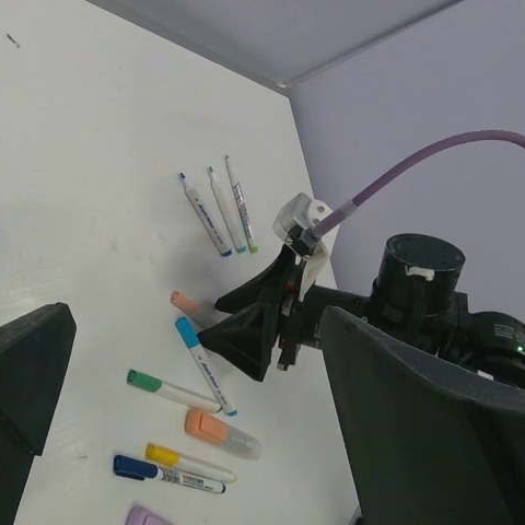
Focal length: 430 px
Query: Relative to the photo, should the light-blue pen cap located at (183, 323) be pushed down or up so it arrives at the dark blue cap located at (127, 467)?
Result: down
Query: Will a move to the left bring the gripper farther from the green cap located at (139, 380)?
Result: no
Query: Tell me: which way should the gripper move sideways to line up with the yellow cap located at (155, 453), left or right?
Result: left
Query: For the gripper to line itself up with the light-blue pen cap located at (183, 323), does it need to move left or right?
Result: left
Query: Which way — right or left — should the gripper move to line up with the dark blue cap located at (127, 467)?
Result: left
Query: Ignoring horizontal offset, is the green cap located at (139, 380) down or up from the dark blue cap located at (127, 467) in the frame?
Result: up
